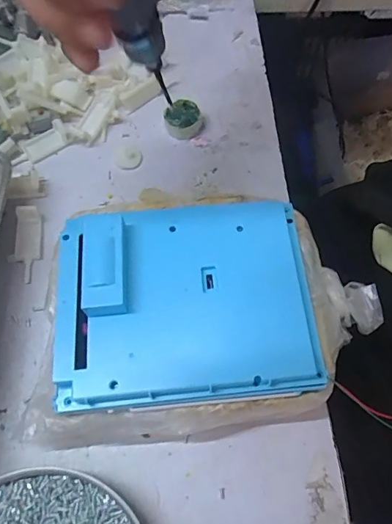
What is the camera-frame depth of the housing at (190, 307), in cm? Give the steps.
Edges: (54, 316), (314, 316)
Real size across the view ≈ 16.0 cm
Size in the image = 314 − 54 = 260 px
Focal length ≈ 430 px
Distance from the camera = focal length × real size / size in the image = 430 × 16.0 / 260 = 26.5 cm
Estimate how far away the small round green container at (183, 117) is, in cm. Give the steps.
Edges: (183, 99), (183, 140)
Real size across the view ≈ 3.7 cm
Size in the image = 140 − 99 = 41 px
Distance from the camera = focal length × real size / size in the image = 430 × 3.7 / 41 = 38.8 cm
